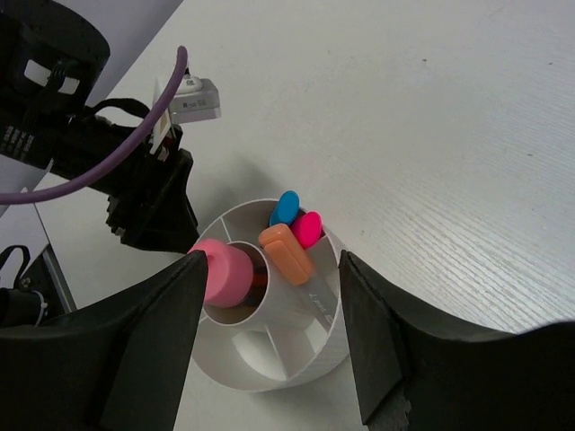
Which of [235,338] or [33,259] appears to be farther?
[33,259]

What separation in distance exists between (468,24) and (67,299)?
0.634m

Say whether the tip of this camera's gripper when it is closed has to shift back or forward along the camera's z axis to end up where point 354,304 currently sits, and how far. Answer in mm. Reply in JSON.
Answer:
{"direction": "back", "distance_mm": 29}

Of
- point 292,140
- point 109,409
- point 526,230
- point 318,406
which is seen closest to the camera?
point 109,409

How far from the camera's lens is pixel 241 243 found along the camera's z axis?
0.263 m

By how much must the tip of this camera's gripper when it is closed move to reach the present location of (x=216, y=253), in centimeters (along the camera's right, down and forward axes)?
(-3.8, 0.4, 7.3)

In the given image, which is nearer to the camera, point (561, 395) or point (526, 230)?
point (561, 395)

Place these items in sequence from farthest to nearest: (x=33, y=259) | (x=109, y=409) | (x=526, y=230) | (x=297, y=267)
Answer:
(x=33, y=259), (x=526, y=230), (x=297, y=267), (x=109, y=409)

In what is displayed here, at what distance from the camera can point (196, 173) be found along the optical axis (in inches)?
19.12

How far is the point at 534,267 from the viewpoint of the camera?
0.895ft

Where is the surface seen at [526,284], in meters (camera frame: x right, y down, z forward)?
(0.186, 0.049, 0.271)

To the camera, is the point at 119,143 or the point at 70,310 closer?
the point at 119,143

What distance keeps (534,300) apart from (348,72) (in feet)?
1.011

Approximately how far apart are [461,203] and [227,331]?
244 millimetres

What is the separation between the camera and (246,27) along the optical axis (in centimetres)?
54.2

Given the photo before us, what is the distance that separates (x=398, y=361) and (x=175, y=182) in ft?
0.893

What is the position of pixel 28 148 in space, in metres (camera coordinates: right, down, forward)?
(-0.195, -0.054, 0.262)

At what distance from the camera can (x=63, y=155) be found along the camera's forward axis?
273mm

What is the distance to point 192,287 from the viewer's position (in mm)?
128

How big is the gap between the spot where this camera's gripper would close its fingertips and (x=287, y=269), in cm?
9.5

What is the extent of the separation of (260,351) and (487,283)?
208 mm

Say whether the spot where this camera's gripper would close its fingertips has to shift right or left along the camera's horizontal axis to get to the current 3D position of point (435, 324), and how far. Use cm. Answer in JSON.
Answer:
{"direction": "right", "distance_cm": 3.8}

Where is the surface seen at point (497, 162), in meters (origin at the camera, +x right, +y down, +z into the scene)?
(0.187, -0.052, 0.311)

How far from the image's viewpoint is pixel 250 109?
1.567 ft

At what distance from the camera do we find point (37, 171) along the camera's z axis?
0.703 metres

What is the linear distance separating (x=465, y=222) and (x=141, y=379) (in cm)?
29.6

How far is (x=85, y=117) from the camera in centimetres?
27.4
